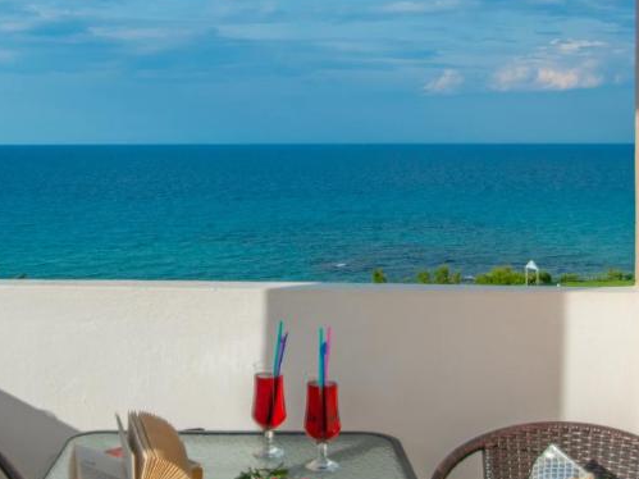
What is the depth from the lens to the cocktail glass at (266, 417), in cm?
192.7
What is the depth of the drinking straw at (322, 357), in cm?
192.8
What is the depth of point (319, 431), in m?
1.92
